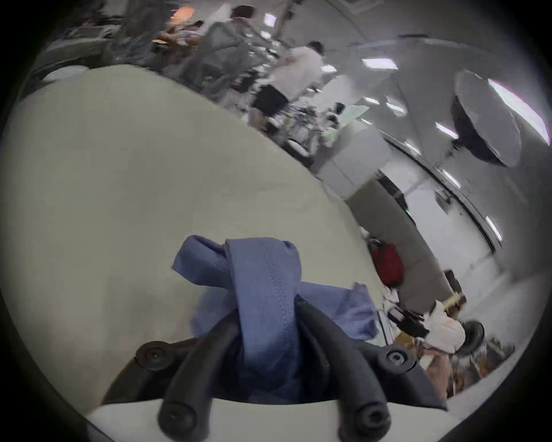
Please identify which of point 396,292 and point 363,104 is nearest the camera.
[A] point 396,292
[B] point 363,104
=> A
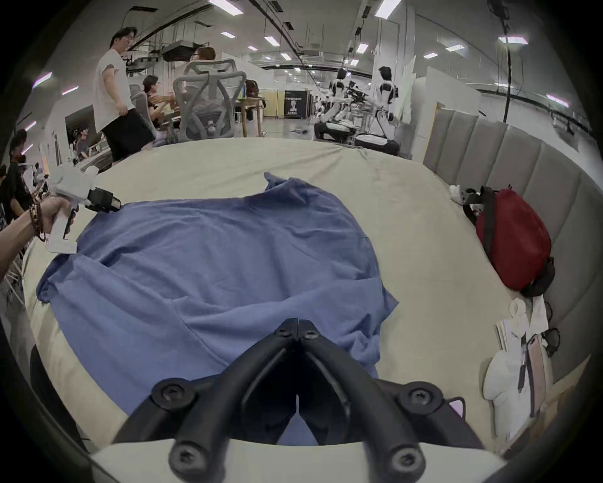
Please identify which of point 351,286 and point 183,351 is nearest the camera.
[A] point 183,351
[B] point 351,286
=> A
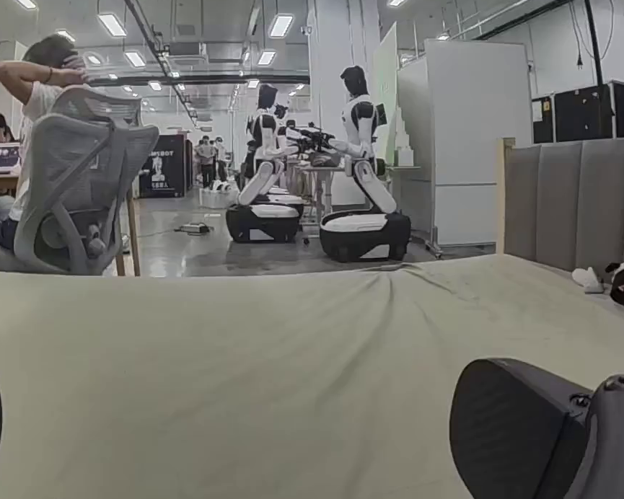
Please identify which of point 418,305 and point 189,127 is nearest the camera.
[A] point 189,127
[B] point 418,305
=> B
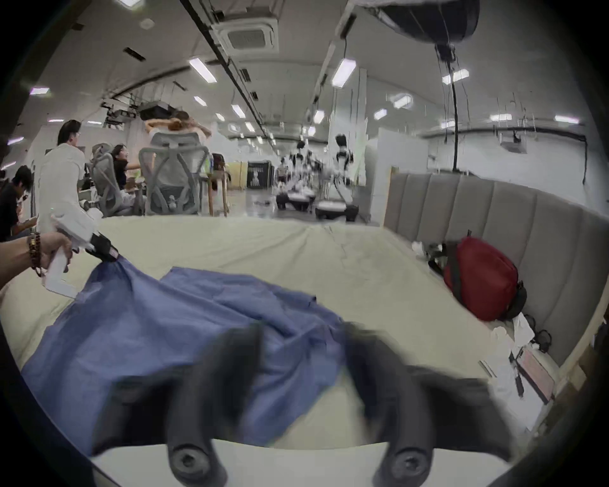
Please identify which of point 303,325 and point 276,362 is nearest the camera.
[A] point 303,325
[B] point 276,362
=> B
